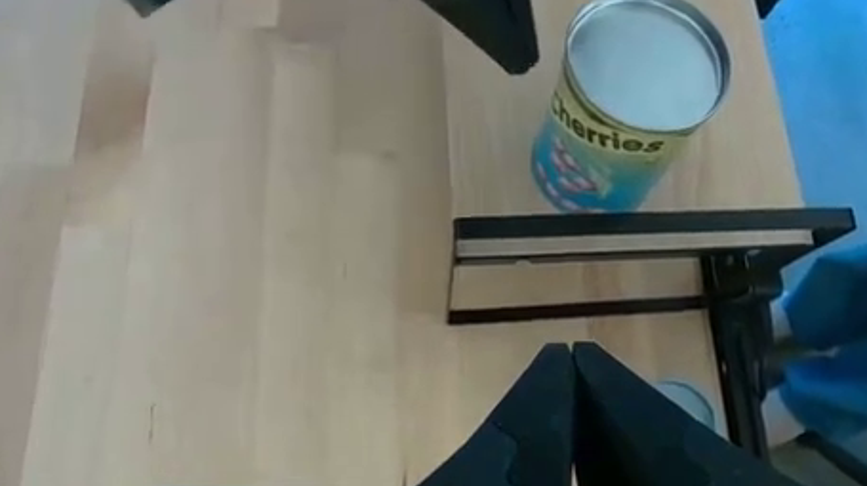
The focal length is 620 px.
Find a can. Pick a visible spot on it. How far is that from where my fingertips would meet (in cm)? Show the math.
Where the fingertips would meet: pixel (564, 370), depth ≈ 11.0 cm
Can: pixel (643, 82), depth ≈ 24.4 cm
Ahead = object depth − fingertip depth = 24.4 − 11.0 = 13.4 cm
Right of the fingertips ≈ 4.4 cm
Down from the fingertips ≈ -9.0 cm
Straight-line distance = √(ahead² + right² + down²) = √(13.4² + 4.4² + (-9.0)²) = 16.7 cm
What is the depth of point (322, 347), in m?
0.433
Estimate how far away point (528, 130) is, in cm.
34.0
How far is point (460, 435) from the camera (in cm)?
42.6
